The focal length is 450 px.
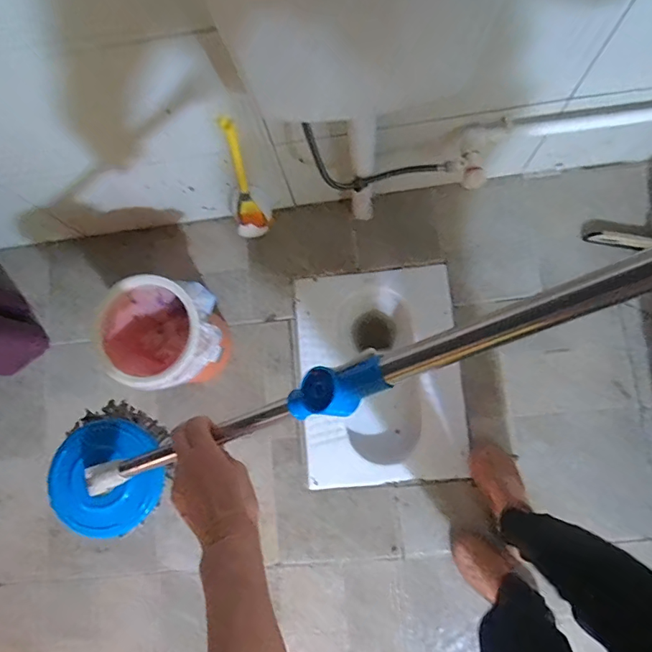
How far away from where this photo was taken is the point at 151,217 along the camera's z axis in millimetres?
1202

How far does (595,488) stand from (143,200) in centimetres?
127.1

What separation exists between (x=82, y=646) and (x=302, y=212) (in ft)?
3.954

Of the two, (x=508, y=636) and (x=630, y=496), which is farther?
(x=630, y=496)

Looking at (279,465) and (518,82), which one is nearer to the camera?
(518,82)

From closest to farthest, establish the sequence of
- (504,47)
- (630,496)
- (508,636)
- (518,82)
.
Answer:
(508,636) → (504,47) → (518,82) → (630,496)

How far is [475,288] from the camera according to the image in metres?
1.138

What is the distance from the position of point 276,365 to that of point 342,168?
1.694ft

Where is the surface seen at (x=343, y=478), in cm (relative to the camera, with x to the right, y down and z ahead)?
(4.2, 36.8, 109.1)

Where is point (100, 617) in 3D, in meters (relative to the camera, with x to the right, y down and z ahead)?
(-0.553, 0.717, 1.112)

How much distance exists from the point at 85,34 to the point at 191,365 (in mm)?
568

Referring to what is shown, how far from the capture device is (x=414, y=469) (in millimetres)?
1164

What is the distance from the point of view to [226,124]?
2.713 feet

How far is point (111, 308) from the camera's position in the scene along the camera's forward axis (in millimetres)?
978

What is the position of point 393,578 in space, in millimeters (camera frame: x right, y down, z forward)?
(157, 585, 1049)

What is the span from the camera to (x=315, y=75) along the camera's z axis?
692 millimetres

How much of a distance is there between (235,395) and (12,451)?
1.981ft

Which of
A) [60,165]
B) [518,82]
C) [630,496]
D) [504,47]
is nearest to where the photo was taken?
[504,47]

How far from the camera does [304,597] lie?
1.066 metres

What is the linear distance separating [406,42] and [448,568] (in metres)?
1.072

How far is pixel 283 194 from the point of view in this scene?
112.6 centimetres

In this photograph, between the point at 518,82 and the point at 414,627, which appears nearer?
the point at 518,82

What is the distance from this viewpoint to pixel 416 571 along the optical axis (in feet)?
3.422
